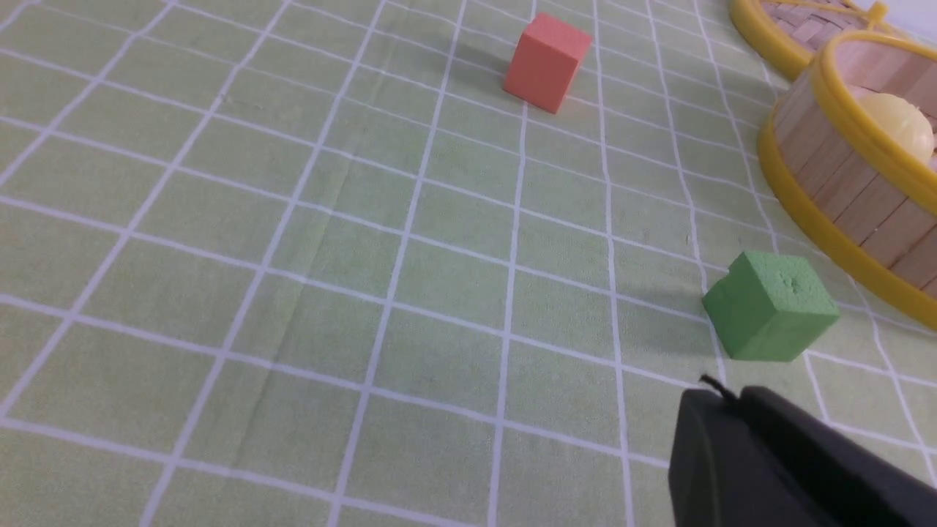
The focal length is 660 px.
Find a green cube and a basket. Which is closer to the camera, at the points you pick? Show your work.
Green cube: pixel (771, 307), depth ≈ 27.0 cm
Basket: pixel (841, 182), depth ≈ 35.7 cm
Compare the depths: 27.0 < 35.7
Closer to the camera: green cube
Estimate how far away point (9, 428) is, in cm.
18.2
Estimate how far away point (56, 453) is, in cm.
18.1
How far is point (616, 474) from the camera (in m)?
0.231
